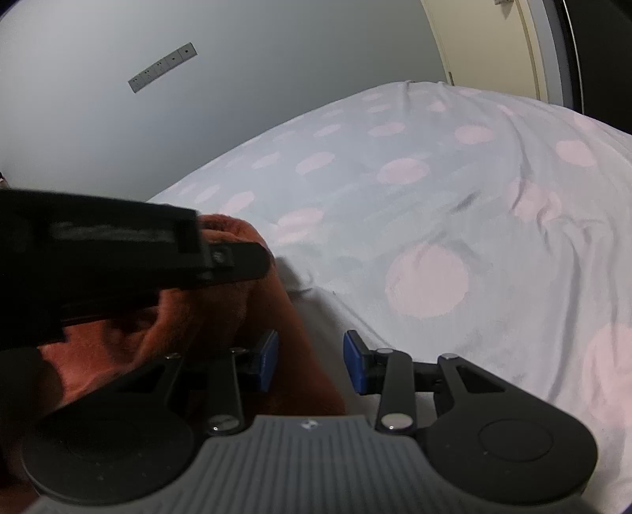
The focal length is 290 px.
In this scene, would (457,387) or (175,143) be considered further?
(175,143)

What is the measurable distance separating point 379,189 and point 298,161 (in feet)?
0.714

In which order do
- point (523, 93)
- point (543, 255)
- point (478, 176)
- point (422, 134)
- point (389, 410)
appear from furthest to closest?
point (523, 93), point (422, 134), point (478, 176), point (543, 255), point (389, 410)

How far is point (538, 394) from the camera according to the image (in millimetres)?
109

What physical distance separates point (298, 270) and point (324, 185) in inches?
6.18

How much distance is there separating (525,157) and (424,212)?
0.161m

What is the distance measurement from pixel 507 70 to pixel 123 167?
2.057 meters

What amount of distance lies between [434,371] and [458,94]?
65.0 centimetres

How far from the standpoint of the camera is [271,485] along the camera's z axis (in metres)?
0.039

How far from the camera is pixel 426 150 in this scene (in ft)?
1.117

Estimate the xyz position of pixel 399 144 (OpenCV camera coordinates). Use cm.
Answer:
(12.8, -18.9, 38.4)

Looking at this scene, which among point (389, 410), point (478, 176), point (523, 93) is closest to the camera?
point (389, 410)

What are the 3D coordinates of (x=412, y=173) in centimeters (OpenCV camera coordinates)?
(11.7, -11.7, 30.9)

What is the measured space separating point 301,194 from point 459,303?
25.7cm

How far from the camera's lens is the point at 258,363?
0.093 m

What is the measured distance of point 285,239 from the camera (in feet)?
0.990

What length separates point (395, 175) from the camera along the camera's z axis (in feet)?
1.052

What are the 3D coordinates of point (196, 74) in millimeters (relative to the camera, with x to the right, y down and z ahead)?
(-598, -1036, 1169)

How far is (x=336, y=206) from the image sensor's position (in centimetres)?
31.5

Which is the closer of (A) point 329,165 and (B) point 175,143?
(A) point 329,165

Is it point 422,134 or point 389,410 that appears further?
point 422,134

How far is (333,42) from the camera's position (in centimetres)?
130.4

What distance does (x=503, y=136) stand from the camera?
0.298 m
